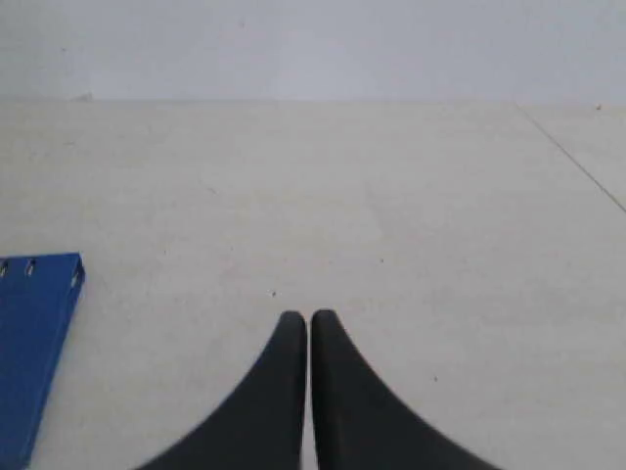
how far left or right do the fingers have to go to be in line with the blue binder @ (34,343)
Answer in mm. Answer in JSON. Count left as positive. -> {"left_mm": 178}
What's the z-distance of the blue binder @ (34,343) from the camera in mm? Answer in JSON. -> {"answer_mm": 318}
